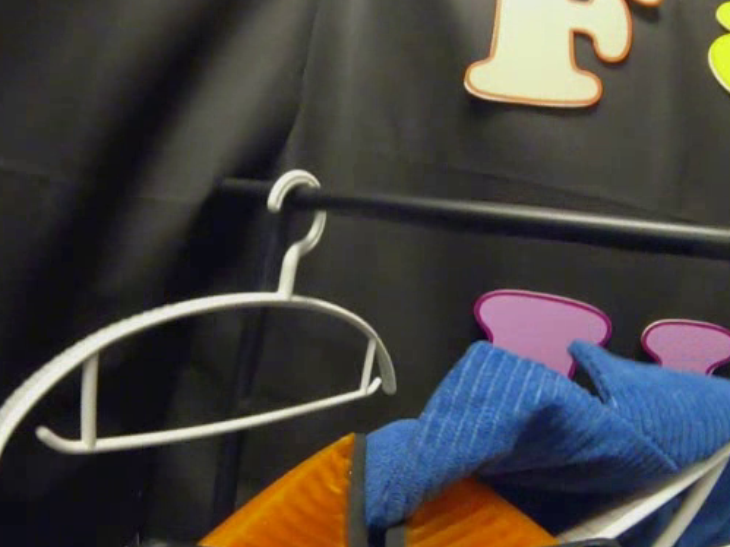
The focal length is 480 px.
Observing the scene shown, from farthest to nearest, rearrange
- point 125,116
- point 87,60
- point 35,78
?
point 125,116 → point 87,60 → point 35,78

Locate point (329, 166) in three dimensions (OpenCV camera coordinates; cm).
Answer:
(-4.5, -15.3, 57.3)

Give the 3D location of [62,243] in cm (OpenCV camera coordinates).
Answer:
(-24.6, -2.0, 32.3)

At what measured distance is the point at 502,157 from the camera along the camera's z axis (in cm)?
51.5

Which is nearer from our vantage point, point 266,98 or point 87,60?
point 87,60

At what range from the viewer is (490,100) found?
525 mm

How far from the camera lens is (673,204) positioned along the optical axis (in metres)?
0.452

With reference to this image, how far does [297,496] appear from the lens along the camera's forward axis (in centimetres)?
10.6

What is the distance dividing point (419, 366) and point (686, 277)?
12.95 inches

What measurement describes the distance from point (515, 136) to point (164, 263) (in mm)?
427

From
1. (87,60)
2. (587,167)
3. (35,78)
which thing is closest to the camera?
(35,78)

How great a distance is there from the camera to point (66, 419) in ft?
1.211

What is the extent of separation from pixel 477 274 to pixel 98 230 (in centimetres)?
39.0

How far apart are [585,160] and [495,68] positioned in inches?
7.02

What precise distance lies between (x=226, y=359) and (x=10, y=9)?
0.470 metres

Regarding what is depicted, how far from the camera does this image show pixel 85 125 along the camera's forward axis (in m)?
0.315

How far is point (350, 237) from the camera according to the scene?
21.80 inches

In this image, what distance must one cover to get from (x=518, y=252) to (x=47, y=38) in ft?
1.684

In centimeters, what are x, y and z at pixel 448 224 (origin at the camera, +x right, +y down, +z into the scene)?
(4.6, -3.0, 25.4)

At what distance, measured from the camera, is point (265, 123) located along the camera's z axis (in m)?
0.534

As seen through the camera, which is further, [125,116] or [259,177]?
[259,177]

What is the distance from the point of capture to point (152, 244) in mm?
425

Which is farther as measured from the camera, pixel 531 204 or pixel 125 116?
pixel 531 204
